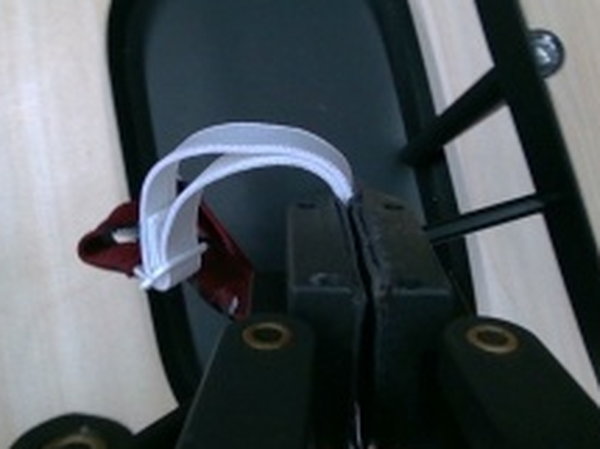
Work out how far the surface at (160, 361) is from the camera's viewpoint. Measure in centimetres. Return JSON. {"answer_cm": 31.9}
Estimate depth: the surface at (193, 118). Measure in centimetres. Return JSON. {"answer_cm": 32.1}
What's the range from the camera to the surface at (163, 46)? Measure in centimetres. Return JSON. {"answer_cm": 32.3}
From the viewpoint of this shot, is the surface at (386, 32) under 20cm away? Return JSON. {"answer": false}
